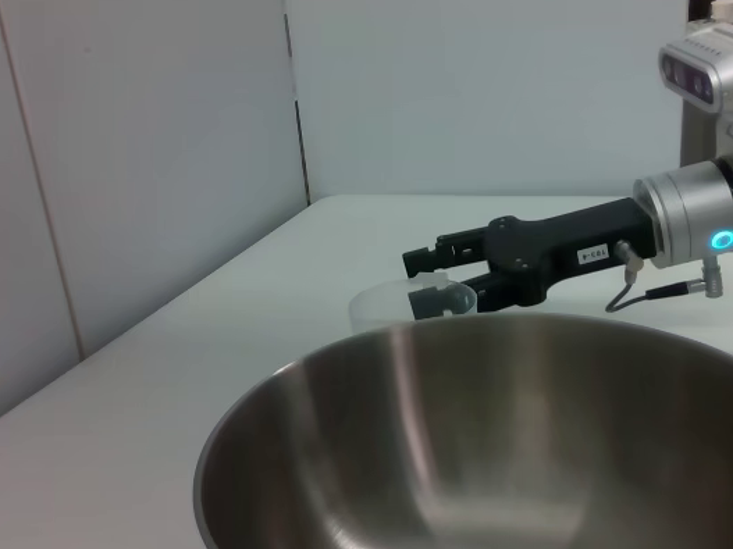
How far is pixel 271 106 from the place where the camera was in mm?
881

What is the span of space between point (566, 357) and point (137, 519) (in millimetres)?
229

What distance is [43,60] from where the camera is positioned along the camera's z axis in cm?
58.7

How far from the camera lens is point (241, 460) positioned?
33.7 cm

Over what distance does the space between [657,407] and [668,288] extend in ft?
0.742

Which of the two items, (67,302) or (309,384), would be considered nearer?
(309,384)

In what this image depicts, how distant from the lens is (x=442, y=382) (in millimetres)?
413

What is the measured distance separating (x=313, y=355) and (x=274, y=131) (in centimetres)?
53.9

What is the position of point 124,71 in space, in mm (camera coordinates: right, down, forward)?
(-188, -158, 665)

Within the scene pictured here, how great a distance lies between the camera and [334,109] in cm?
92.2

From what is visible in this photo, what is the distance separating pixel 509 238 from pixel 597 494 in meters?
0.179

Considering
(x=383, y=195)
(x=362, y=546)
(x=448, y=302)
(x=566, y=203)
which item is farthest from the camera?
(x=383, y=195)

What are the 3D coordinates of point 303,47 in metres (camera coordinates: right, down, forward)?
(-0.066, -0.241, 0.907)

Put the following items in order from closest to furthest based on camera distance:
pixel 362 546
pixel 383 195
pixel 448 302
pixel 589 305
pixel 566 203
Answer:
pixel 362 546
pixel 448 302
pixel 589 305
pixel 566 203
pixel 383 195

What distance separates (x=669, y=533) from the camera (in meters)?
0.353

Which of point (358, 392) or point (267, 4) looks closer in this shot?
point (358, 392)

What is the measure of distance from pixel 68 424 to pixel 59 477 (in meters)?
0.059

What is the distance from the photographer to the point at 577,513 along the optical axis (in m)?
0.385

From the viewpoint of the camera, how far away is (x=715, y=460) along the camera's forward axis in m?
0.343

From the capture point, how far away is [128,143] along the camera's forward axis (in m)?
0.673

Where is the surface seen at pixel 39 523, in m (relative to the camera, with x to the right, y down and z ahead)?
(-0.168, 0.128, 0.434)

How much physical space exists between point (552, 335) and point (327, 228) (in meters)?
0.473

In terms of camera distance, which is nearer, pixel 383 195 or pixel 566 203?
pixel 566 203
